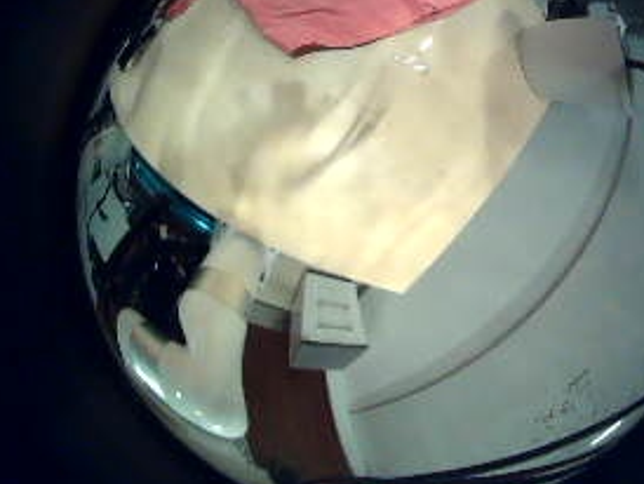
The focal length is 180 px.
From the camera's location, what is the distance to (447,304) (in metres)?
0.662

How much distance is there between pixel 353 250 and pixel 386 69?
0.928 ft

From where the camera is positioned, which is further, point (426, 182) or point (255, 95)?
point (426, 182)

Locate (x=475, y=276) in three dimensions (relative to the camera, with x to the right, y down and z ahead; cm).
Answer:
(61.5, 18.5, 55.7)

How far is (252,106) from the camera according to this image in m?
0.190

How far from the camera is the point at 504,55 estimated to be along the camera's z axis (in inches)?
2.60

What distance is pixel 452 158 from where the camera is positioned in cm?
19.9

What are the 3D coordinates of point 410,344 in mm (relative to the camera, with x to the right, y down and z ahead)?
(401, 562, 806)

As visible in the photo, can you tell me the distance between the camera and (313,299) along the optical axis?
3.759ft

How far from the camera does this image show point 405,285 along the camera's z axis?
374 mm

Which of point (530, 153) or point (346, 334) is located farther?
point (346, 334)

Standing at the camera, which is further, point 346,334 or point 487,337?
point 346,334

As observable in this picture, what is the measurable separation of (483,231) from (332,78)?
0.815 metres

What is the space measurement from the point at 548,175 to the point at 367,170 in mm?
810

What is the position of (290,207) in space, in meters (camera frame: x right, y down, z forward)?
(-0.048, -0.048, 0.270)

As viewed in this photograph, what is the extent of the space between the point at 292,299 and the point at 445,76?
1.656 metres

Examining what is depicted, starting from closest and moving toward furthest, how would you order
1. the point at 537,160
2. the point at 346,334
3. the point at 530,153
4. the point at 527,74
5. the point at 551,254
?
1. the point at 527,74
2. the point at 551,254
3. the point at 537,160
4. the point at 530,153
5. the point at 346,334

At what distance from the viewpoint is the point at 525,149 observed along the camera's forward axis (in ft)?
1.161

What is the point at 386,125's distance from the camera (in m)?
0.187

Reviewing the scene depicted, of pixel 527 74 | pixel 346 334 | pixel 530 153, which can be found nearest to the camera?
pixel 527 74

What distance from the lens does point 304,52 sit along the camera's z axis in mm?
139

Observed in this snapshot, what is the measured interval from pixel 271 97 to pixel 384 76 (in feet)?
0.479

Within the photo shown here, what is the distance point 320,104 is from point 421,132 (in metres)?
0.145
